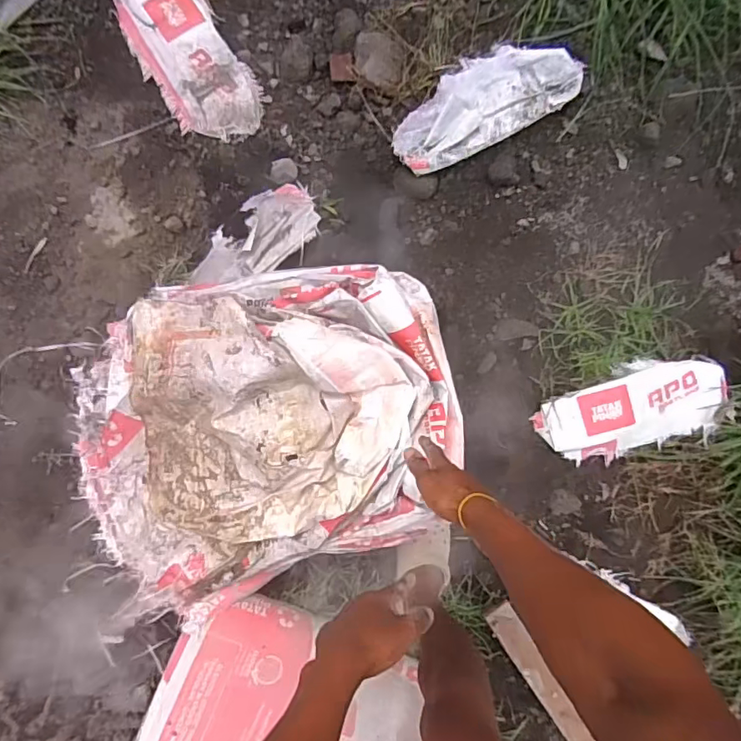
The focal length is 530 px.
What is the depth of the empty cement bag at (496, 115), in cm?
106.2
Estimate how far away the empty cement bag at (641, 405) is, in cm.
111.4
